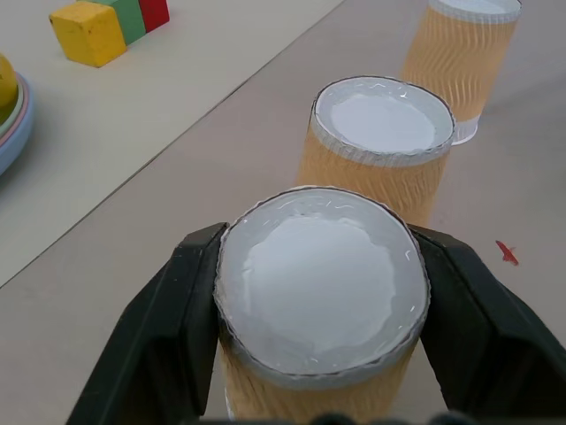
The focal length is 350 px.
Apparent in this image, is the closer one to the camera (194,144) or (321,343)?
(321,343)

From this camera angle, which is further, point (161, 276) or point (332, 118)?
point (332, 118)

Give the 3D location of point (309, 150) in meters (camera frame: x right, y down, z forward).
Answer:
(0.011, -0.025, 0.138)

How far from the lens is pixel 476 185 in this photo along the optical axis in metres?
0.23

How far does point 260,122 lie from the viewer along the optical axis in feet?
0.89

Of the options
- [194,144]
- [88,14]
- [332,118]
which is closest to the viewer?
[332,118]

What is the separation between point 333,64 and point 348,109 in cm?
22.6

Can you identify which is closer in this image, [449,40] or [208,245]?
[208,245]

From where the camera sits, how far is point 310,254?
83 mm

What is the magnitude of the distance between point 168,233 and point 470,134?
223 mm

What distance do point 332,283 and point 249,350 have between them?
0.075ft

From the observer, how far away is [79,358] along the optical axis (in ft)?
0.50

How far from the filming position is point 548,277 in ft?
0.60

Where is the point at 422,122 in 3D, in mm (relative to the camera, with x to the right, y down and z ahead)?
(53, -34, 130)

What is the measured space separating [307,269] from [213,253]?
2.2 centimetres

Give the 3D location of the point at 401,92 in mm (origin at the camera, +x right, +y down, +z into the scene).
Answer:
(49, -50, 143)

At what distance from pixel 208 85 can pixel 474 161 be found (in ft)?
0.73

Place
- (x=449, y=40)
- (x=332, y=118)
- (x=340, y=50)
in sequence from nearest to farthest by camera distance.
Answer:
(x=332, y=118), (x=449, y=40), (x=340, y=50)

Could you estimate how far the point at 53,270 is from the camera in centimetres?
18.3

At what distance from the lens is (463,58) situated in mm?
213

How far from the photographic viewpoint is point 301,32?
38.3cm

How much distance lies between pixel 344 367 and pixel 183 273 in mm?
36

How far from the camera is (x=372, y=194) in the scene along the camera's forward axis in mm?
127
